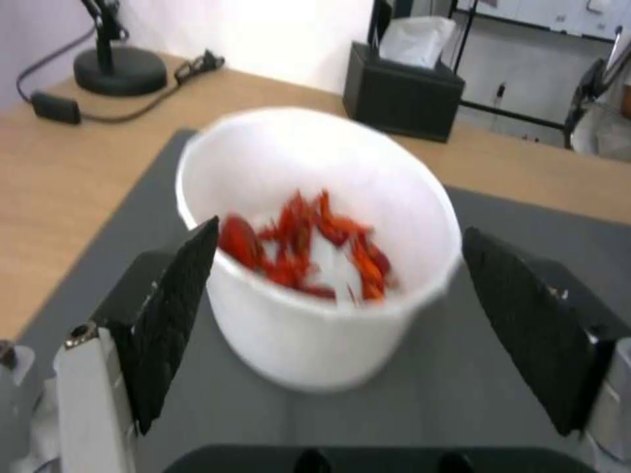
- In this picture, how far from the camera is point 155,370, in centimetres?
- 8.5 cm
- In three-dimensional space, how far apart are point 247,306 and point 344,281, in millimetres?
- 139 mm
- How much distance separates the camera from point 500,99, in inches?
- 119.4 in
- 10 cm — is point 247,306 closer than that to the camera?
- no
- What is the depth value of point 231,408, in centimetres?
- 23.5 cm
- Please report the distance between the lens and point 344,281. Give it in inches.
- 13.0 in
